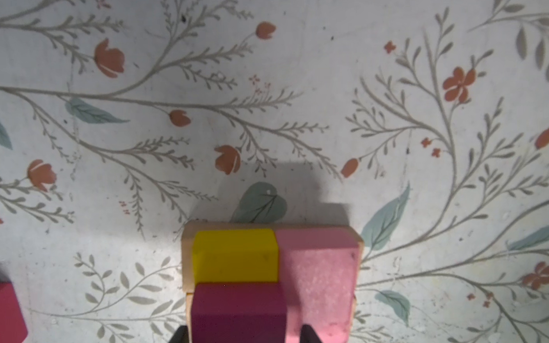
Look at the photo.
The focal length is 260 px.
Find which of the dark magenta cube seen at (x=239, y=334) and the point at (x=192, y=175) lies farther from the camera. Reply in plain English.
Depth comparison of the dark magenta cube seen at (x=239, y=334) and the point at (x=192, y=175): the farther is the point at (x=192, y=175).
How far away does the point at (x=517, y=74) sit from the point where this was shot? Reply in plain English.
The camera is separated from the point at (x=517, y=74) by 12.0 cm.
I need to know: is the pink bar seen at (x=319, y=273) over 16 cm from the camera?
No
What distance separates the dark magenta cube seen at (x=239, y=334) from the pink bar seen at (x=319, y=273)? Reply in plain English.
The straight-line distance between the dark magenta cube seen at (x=239, y=334) and the pink bar seen at (x=319, y=273) is 3.4 cm.
Is the yellow bar seen at (x=233, y=256) out past 18 cm from the camera?
No
What distance separates the yellow bar seen at (x=233, y=256) from the point at (x=69, y=116)? Reply in plain English.
Between the yellow bar seen at (x=233, y=256) and the point at (x=69, y=116), the distance is 8.2 cm.
Check whether the distance from the camera to the point at (x=346, y=145) is below 26 cm.
Yes
distance camera the point at (x=540, y=7)
Reply in plain English.
The depth of the point at (x=540, y=7) is 11.5 cm.
